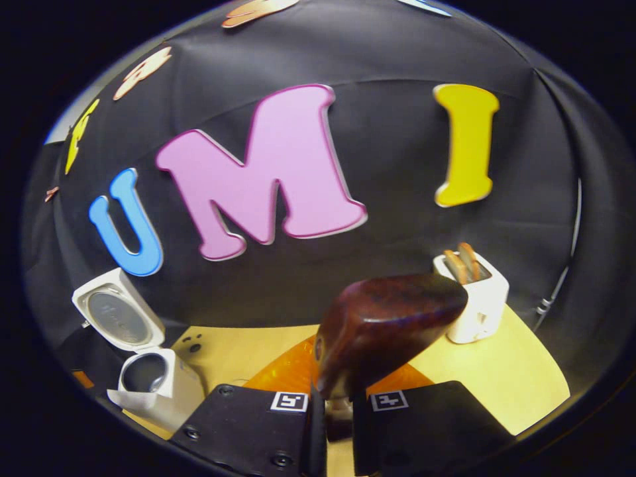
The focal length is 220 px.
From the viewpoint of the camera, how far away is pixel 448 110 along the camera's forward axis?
0.260 m

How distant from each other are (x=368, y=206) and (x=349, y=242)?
0.092 metres

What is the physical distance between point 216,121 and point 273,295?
1.505ft

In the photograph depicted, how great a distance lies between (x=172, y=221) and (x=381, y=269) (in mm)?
488

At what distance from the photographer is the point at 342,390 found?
0.062m

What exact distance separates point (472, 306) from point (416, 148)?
343 mm

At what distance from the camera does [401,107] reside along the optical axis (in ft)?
0.893

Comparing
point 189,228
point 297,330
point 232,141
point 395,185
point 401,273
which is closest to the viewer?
point 232,141

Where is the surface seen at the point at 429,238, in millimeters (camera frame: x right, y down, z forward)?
(244, -2, 423)

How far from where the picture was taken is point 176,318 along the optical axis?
2.077 ft

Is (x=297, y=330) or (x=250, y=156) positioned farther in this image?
(x=297, y=330)

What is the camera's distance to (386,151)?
0.319 meters

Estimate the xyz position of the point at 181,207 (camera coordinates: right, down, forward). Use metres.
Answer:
(-0.279, -0.075, 0.369)

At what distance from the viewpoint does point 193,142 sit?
0.985 ft

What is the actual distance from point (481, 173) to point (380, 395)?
47.4 cm

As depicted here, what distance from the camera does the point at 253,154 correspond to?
0.319 m

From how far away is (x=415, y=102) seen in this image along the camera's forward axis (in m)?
0.263

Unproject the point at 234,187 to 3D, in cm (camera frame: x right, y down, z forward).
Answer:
(-14.8, -10.2, 35.0)

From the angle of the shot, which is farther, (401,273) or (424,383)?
(401,273)

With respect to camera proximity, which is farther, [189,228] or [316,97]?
[189,228]

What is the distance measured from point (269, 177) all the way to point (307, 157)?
7.4 centimetres

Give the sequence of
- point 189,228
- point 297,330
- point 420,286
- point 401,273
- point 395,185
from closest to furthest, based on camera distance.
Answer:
point 420,286
point 395,185
point 189,228
point 401,273
point 297,330

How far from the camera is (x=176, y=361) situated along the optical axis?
1.103 ft
